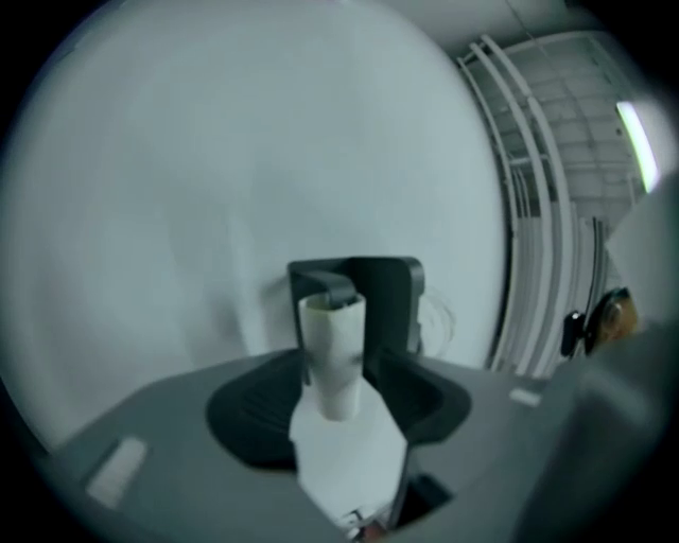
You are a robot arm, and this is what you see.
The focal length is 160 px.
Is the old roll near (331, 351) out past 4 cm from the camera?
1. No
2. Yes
2.

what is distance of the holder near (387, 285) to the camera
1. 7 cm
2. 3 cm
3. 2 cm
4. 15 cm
4.

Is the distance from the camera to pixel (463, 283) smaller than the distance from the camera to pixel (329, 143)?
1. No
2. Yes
1.

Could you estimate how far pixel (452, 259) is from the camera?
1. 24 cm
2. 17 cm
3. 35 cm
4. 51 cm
3.

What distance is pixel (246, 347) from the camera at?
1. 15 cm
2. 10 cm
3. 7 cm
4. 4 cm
1.

